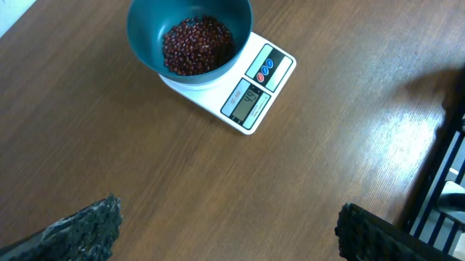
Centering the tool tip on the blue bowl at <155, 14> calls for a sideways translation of 0.117 m left.
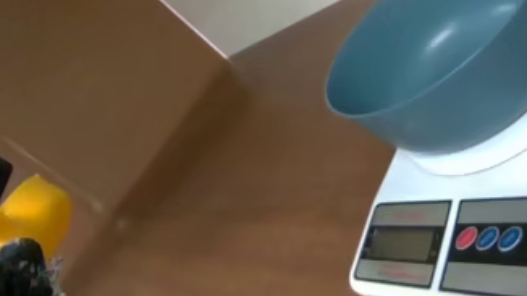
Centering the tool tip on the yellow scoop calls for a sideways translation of 0.169 m left.
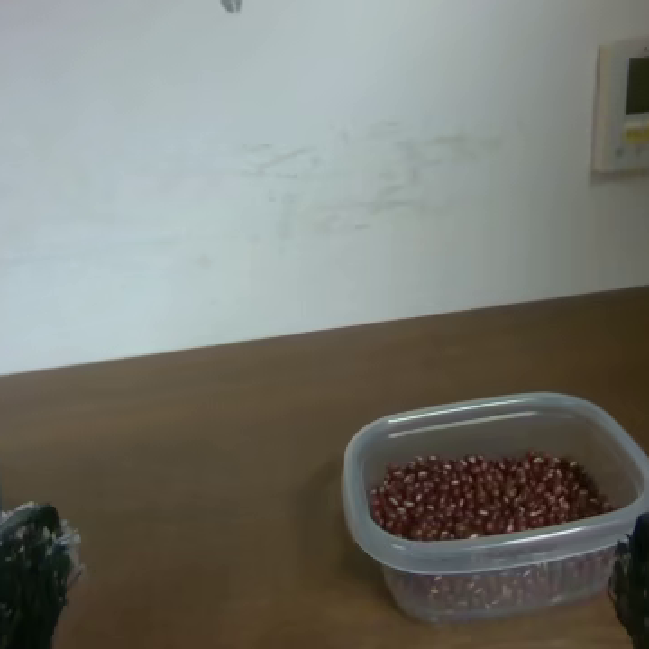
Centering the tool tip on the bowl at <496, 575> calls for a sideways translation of 0.072 m right.
